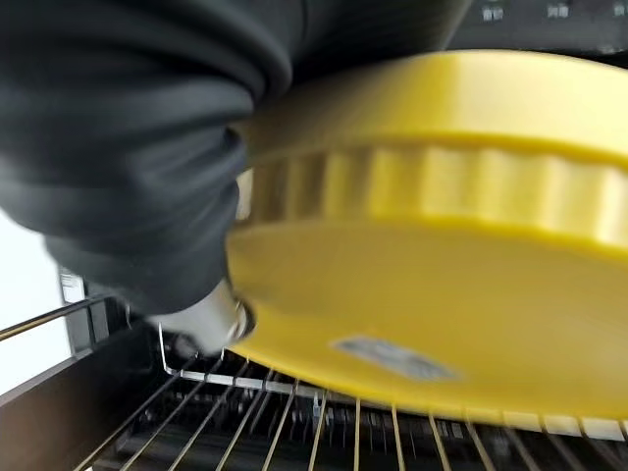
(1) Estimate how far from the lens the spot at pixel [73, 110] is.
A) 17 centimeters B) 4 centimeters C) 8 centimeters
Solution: B
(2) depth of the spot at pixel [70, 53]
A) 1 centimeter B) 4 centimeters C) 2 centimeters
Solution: B
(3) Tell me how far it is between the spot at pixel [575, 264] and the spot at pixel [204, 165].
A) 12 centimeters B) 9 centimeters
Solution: B
